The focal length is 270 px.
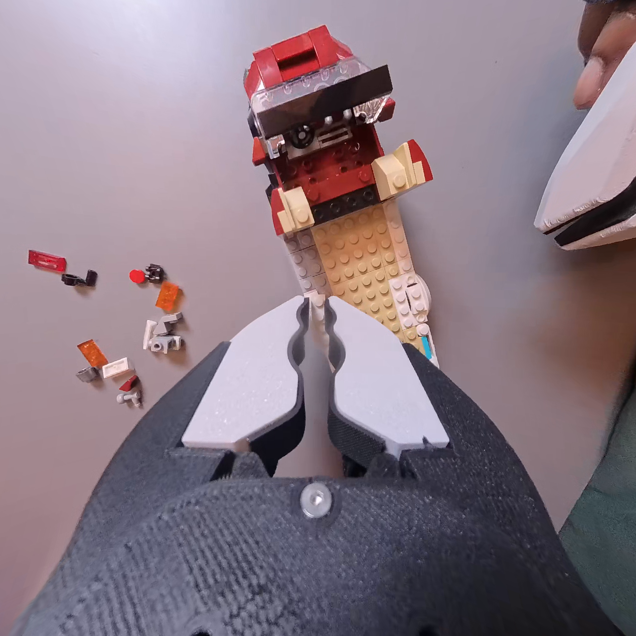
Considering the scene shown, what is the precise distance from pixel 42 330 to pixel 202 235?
0.11 metres

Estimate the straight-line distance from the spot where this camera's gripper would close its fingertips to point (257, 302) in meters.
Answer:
0.05

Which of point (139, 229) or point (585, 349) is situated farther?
point (585, 349)

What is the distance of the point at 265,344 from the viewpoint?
0.309 feet

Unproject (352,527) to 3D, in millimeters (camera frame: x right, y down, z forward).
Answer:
(6, 36, 46)

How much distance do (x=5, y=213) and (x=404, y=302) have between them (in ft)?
0.74

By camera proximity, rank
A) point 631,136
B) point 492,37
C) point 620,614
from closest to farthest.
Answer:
1. point 631,136
2. point 492,37
3. point 620,614

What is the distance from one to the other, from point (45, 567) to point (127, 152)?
304 mm

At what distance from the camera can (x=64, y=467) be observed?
0.606 feet

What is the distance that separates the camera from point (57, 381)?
0.17m

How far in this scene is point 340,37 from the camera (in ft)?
0.46

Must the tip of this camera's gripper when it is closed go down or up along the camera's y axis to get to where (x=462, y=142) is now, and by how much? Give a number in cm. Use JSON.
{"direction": "up", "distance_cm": 9.4}

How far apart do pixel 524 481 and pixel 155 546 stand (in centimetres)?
7.2

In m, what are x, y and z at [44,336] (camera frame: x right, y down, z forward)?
(-0.167, 0.011, 0.163)

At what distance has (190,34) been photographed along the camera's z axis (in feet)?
0.44

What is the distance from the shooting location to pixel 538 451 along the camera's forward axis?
21.6 centimetres

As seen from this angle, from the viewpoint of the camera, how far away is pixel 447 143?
0.511 ft

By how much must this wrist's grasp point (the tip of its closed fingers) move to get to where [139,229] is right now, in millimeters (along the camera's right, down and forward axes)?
(-102, -42, 9)

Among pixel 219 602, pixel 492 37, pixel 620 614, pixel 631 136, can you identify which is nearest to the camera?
pixel 219 602

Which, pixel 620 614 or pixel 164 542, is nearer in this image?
pixel 164 542

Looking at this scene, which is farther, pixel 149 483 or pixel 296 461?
pixel 296 461

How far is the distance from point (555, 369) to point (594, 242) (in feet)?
0.45

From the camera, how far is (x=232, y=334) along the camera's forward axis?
0.567 feet

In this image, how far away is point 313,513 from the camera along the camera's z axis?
0.173 feet

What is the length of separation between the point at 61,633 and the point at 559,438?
295 millimetres

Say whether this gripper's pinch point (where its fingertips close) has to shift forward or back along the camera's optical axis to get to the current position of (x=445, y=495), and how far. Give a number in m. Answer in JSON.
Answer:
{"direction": "back", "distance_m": 0.090}

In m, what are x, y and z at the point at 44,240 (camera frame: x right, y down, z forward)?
(-0.154, -0.043, 0.150)
